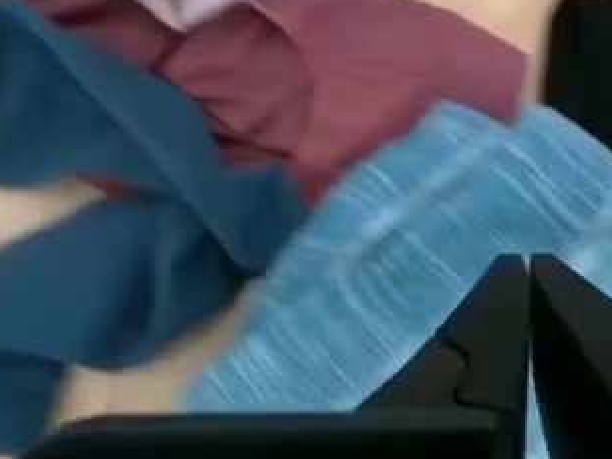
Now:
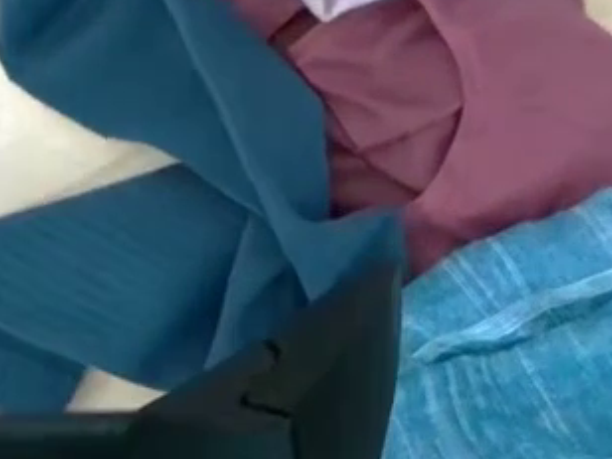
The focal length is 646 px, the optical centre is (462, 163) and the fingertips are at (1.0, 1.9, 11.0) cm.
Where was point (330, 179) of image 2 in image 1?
[222, 160]
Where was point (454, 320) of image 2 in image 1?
[348, 229]
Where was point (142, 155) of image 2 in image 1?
[66, 204]
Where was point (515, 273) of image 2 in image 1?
[387, 179]
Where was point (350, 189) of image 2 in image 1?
[239, 164]
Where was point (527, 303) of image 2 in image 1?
[402, 196]
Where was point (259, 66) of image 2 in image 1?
[146, 88]
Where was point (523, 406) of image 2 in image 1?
[419, 271]
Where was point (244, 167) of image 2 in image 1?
[154, 159]
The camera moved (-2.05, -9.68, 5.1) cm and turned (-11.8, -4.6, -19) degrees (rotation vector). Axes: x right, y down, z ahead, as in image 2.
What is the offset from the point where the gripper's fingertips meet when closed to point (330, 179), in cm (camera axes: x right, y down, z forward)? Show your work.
Match in image 1: (222, 160)
Lens distortion: small
Without the rotation = (222, 160) rotated by (11.8, 4.6, 19) degrees = (308, -42)
Parallax in y = -42 - 179 = -221 px
Pixels from centre = -42 - 163 = -205 px
Depth = (focal length * move down - pixels from centre * move ahead) / parallax = (646 * (-9.68) - (-205) * 5.1) / (-221) = (-6253.28 - (-1045.5)) / (-221) = -5207.78 / (-221) = 23.6 cm
Right of the camera = (x - centre x) * depth / focal length = (330 - 462) * 23.6 / 646 = -4.8 cm
Down from the camera = (y - centre y) * depth / focal length = (179 - 163) * 23.6 / 646 = 0.6 cm
Offset = (right, down, depth) - fingertips = (-4.8, 0.6, 23.6) - (1.0, 1.9, 11.0) = (-5.8, -1.3, 12.6) cm
Between the fingers? no
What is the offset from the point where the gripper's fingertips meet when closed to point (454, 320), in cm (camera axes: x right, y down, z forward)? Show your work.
Match in image 1: (348, 229)
Lens distortion: small
Without the rotation = (348, 229) rotated by (11.8, 4.6, 19) degrees = (406, 66)
Parallax in y = 66 - 320 = -254 px
Pixels from centre = 66 - 163 = -97 px
Depth = (focal length * move down - pixels from centre * move ahead) / parallax = (646 * (-9.68) - (-97) * 5.1) / (-254) = (-6253.28 - (-494.7)) / (-254) = -5758.58 / (-254) = 22.7 cm
Right of the camera = (x - centre x) * depth / focal length = (454 - 462) * 22.7 / 646 = -0.3 cm
Down from the camera = (y - centre y) * depth / focal length = (320 - 163) * 22.7 / 646 = 5.5 cm
Offset = (right, down, depth) - fingertips = (-0.3, 5.5, 22.7) - (1.0, 1.9, 11.0) = (-1.3, 3.6, 11.7) cm
Between the fingers? no
